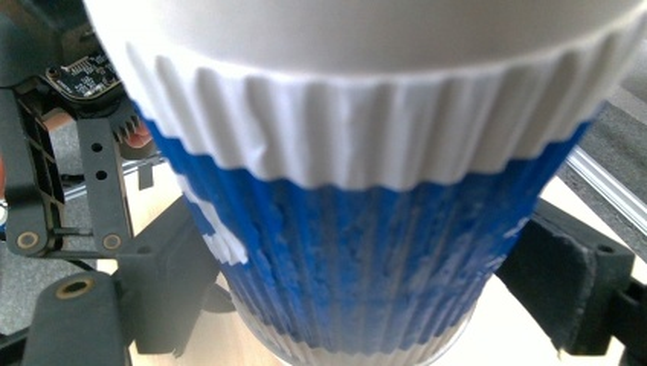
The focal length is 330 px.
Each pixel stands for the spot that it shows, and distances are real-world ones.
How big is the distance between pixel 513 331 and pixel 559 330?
1.099ft

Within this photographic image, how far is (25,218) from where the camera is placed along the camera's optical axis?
0.338 ft

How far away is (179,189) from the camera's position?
0.468 metres

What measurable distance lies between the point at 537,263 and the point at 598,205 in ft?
4.704

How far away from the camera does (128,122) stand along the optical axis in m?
0.128

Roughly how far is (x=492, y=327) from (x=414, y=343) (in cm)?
34.3

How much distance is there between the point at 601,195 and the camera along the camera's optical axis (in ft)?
3.883

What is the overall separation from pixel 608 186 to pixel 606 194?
0.124 feet

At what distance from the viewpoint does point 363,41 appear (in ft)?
0.121

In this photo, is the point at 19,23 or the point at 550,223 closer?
the point at 550,223

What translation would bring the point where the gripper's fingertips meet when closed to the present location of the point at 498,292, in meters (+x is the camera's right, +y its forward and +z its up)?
(0.187, 0.255, -0.116)

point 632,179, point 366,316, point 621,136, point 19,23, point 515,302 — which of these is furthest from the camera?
point 621,136

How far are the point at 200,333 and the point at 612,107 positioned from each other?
1.792 metres

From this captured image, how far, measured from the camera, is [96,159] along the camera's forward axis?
0.116 meters

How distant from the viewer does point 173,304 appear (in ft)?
0.216

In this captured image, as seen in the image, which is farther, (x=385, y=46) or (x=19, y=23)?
(x=19, y=23)

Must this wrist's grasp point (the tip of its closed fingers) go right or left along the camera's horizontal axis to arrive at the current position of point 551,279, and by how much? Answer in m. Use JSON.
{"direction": "right", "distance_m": 0.042}

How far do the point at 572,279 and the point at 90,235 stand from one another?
0.138 m

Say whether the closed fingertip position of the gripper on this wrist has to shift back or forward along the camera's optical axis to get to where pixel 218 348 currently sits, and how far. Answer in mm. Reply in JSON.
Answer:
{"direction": "forward", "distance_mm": 241}

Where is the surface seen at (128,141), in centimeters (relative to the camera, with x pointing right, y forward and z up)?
(-7.9, 13.4, 1.7)

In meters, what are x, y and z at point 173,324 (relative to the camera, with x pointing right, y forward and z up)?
(-0.030, 0.066, -0.028)

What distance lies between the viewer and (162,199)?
462mm

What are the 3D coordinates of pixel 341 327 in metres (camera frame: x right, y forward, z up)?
(0.003, 0.064, -0.028)

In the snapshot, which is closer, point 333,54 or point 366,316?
point 333,54

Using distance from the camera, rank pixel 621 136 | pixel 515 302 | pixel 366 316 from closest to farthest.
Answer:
pixel 366 316 → pixel 515 302 → pixel 621 136

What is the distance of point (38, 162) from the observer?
4.32 inches

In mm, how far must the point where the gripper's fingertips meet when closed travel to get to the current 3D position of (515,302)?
343
